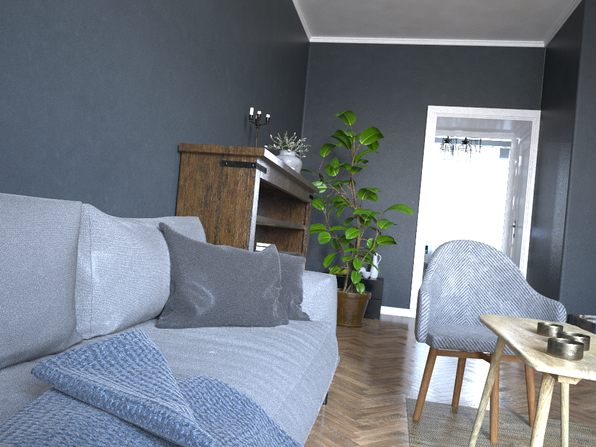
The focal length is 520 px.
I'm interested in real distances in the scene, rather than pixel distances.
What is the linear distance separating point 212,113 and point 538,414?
8.12 ft

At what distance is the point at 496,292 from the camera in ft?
8.05

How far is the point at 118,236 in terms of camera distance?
149cm

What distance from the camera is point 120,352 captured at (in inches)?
37.2

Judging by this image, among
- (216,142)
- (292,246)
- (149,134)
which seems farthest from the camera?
(292,246)

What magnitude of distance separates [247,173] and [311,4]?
310 cm

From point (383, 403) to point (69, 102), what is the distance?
6.11ft

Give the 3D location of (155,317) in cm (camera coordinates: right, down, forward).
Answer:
(-50, 30, 180)

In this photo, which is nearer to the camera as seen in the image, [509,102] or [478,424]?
[478,424]

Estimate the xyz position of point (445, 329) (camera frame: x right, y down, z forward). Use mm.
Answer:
(627, 416, 2192)

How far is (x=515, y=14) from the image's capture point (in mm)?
4812

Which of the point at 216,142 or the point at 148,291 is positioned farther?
the point at 216,142

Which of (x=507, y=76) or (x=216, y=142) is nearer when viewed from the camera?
(x=216, y=142)

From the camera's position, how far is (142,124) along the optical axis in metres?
2.28

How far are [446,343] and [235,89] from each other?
2.22 meters

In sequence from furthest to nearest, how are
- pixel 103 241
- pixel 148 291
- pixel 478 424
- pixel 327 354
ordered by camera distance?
1. pixel 327 354
2. pixel 478 424
3. pixel 148 291
4. pixel 103 241

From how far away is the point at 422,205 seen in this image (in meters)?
5.53

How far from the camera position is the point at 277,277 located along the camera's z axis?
1.91m

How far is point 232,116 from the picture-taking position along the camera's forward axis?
11.3 ft

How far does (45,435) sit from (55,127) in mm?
1289

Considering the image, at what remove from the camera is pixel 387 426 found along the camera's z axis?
2.14 metres

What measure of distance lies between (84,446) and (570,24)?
520 centimetres

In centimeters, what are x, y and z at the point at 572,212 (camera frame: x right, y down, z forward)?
(225, -16, 423)
